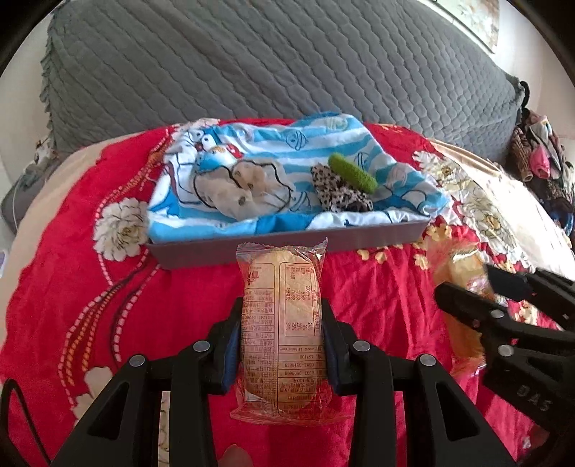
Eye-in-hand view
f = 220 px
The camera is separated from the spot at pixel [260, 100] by 477 mm.
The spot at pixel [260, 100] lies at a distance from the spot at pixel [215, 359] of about 581 mm.
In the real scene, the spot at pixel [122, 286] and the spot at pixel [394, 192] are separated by 332 mm, point to point.
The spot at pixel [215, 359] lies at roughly 73 mm from the camera.
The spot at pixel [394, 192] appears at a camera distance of 254 mm.
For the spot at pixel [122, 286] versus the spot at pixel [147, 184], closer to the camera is the spot at pixel [122, 286].
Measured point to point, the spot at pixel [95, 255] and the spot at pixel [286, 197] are 236 mm apart.
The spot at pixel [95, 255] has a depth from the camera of 191 mm.
